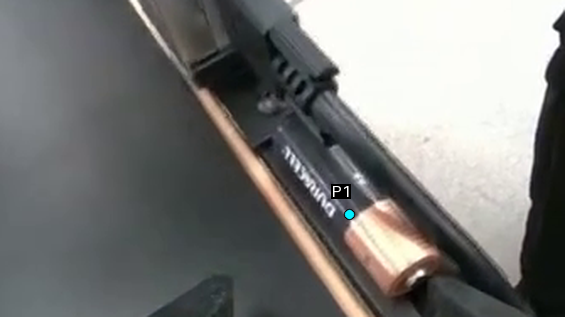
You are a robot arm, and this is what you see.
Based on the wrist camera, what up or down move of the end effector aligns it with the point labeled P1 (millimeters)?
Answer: 15 millimetres up
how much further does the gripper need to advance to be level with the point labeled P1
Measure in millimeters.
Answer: 12 millimetres
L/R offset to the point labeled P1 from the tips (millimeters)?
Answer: 4 millimetres to the right
